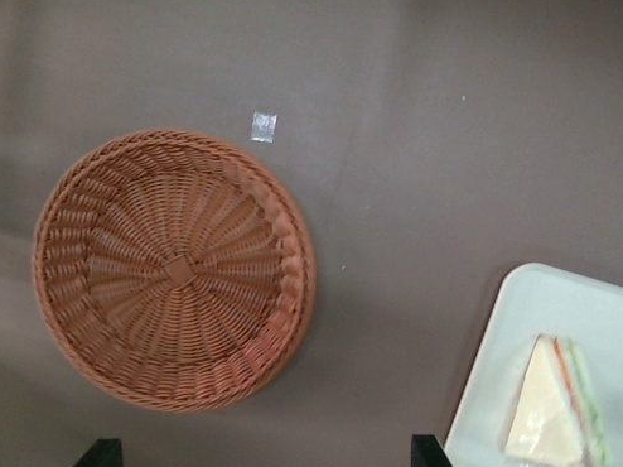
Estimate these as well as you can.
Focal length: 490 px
remaining gripper advance to the reddish-brown wicker basket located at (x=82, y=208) = 37 cm
required vertical fingertip shift to the reddish-brown wicker basket, wrist frame = 5 cm up
the reddish-brown wicker basket offset left or right of the fingertips = 22 cm left
